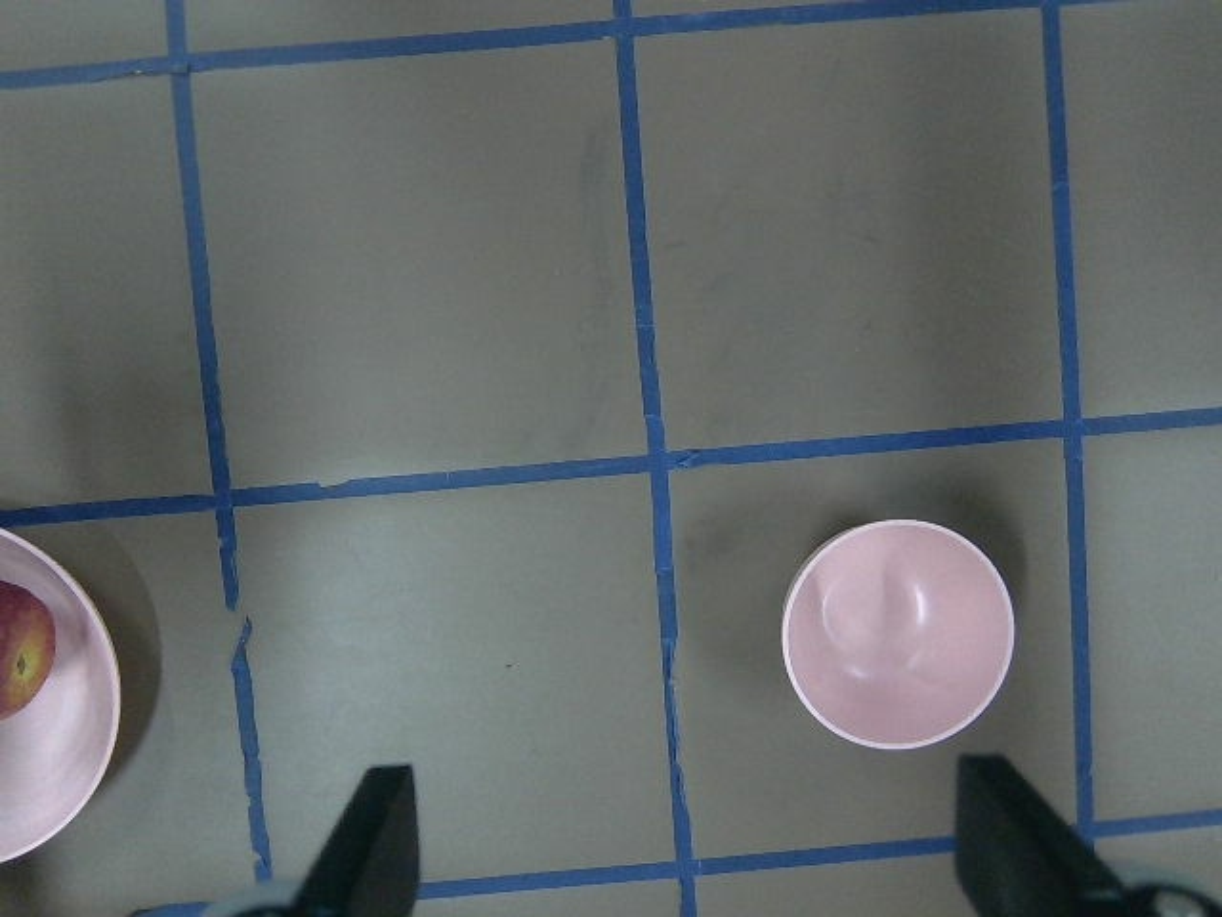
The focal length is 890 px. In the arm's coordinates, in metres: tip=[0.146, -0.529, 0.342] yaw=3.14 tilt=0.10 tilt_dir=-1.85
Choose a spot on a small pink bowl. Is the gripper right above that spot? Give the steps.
Small pink bowl: at (898, 635)
Going straight down, the gripper lands at: (626, 558)
Offset right in the image: about 0.154 m
Offset up in the image: about -0.048 m
Image right, in the arm's axes = (cos(yaw), sin(yaw)) = (cos(3.14), sin(3.14)) = (-1.000, 0.002)
Image up, in the arm's axes = (-sin(yaw), cos(yaw)) = (-0.002, -1.000)
Move = offset right * image right + offset up * image up = 0.154 * (-1.000, 0.002) + (-0.048) * (-0.002, -1.000) = (-0.154, 0.048) m
Goal = tip + move = (0.146, -0.529) + (-0.154, 0.048) = (-0.008, -0.481) m
Distance to move = sqrt((-0.154)^2 + 0.048^2) = 0.161 m
Lined up (within 0.02 m)? 0.161 >= 0.02, so no
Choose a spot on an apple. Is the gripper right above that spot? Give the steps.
Apple: at (27, 629)
Going straight down, the gripper lands at: (626, 558)
Offset right in the image: about -0.309 m
Offset up in the image: about -0.022 m
Image right, in the arm's axes = (cos(yaw), sin(yaw)) = (cos(3.14), sin(3.14)) = (-1.000, 0.002)
Image up, in the arm's axes = (-sin(yaw), cos(yaw)) = (-0.002, -1.000)
Move = offset right * image right + offset up * image up = -0.309 * (-1.000, 0.002) + (-0.022) * (-0.002, -1.000) = (0.309, 0.021) m
Goal = tip + move = (0.146, -0.529) + (0.309, 0.021) = (0.455, -0.508) m
Distance to move = sqrt(0.309^2 + 0.021^2) = 0.310 m
Lined up (within 0.02 m)? 0.310 >= 0.02, so no
